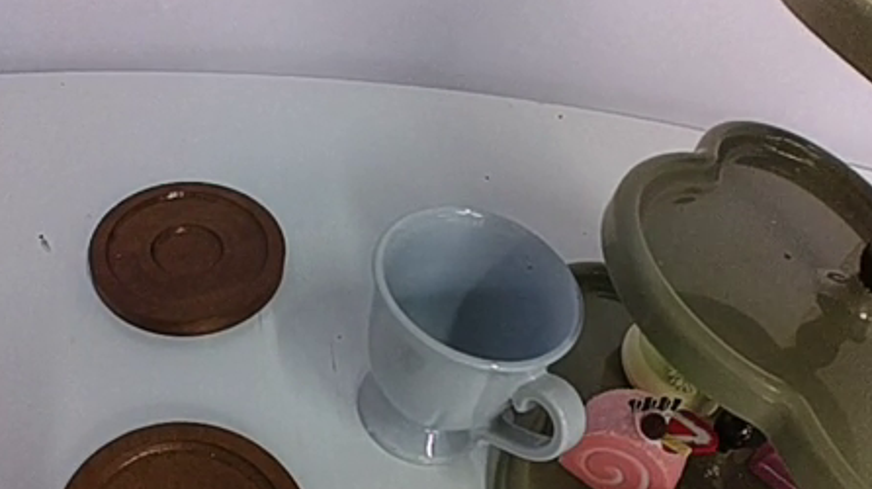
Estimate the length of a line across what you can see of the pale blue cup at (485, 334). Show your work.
True span: about 8.4 cm
Endpoints: (368, 338), (579, 331)
Span in pixels = sqrt((579 - 368)^2 + (338 - 331)^2) = 211 px
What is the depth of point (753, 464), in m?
0.34
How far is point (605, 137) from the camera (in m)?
0.55
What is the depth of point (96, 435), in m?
0.28
